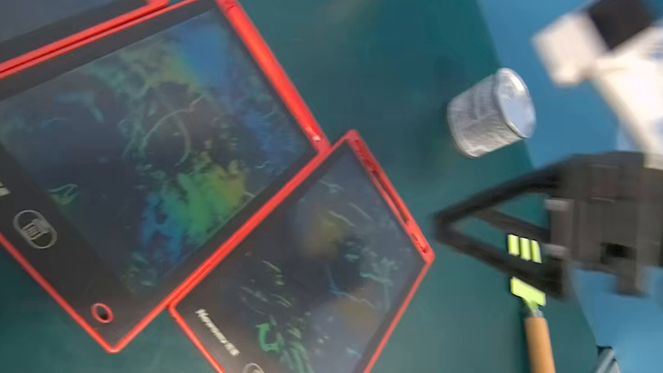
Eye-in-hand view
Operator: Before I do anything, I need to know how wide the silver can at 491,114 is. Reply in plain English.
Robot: Something like 0.090m.
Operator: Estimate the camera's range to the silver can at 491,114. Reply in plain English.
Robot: 0.392m.
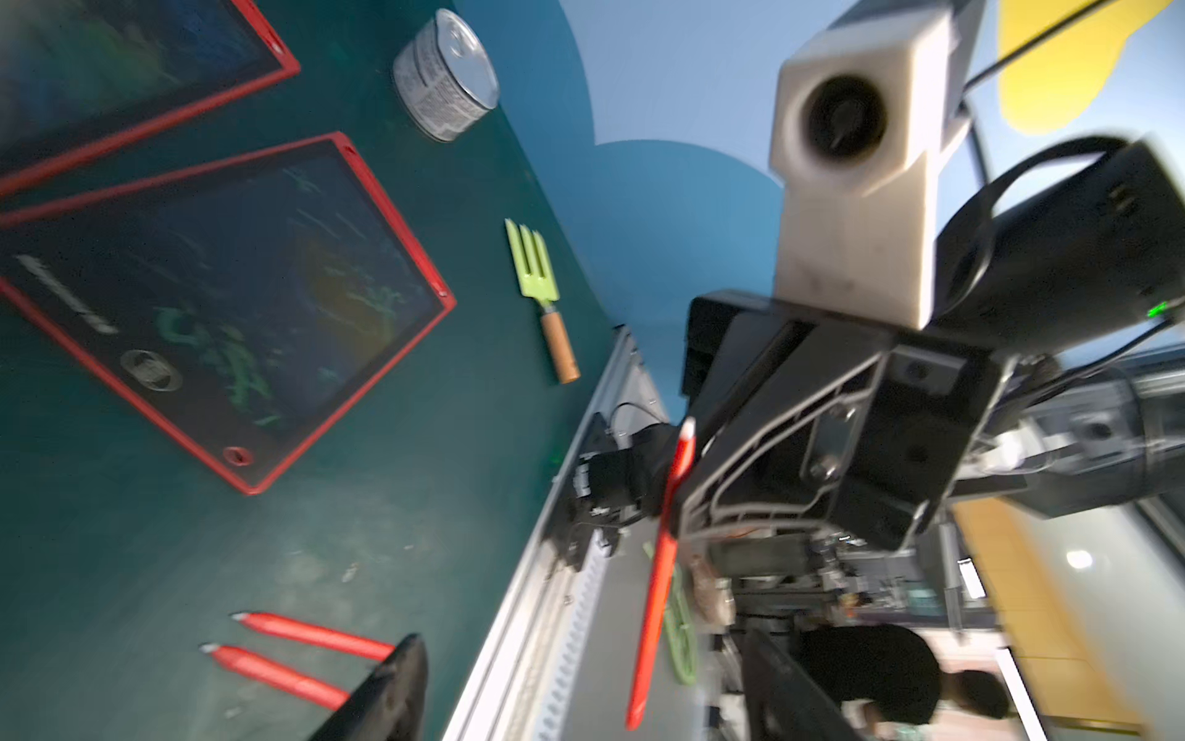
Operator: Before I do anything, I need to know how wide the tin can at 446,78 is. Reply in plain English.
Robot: Something like 0.090m.
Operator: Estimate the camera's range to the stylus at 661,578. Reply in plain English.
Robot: 0.126m.
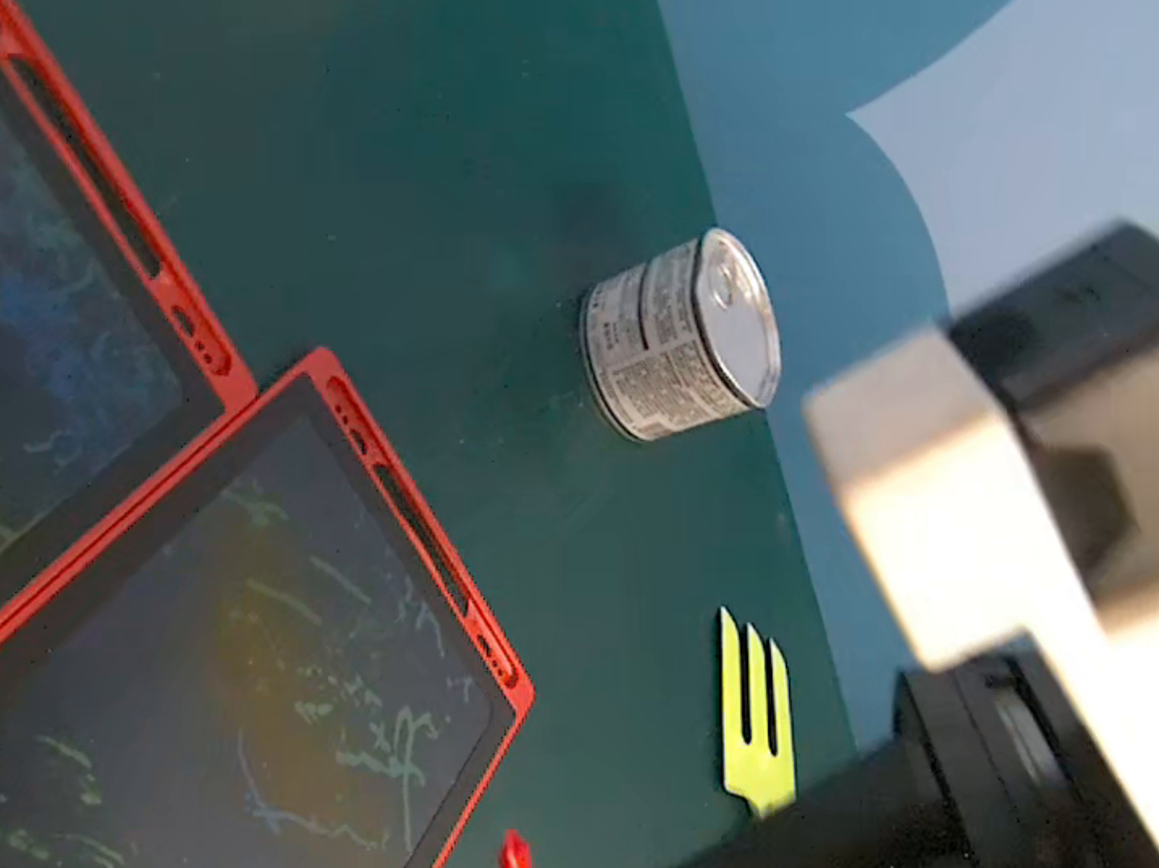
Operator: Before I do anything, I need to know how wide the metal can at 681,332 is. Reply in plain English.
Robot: Something like 0.089m.
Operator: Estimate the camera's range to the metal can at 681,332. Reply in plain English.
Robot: 0.444m.
